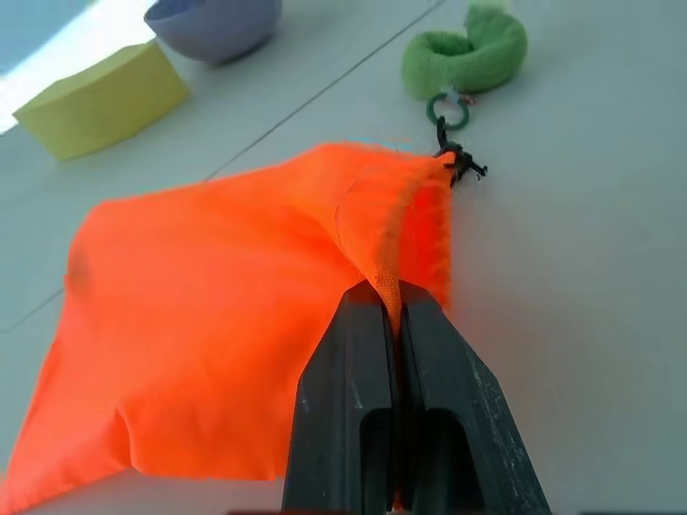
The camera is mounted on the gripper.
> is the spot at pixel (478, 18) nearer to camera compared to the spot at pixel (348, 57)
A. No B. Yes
B
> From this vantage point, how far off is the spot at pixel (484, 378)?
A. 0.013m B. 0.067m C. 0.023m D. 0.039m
B
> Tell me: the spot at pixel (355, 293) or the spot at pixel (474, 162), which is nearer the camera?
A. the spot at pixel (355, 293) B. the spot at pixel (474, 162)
A
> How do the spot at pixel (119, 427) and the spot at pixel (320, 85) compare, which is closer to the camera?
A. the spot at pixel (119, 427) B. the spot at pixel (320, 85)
A
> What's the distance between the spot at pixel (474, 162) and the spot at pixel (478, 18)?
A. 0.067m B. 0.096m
B
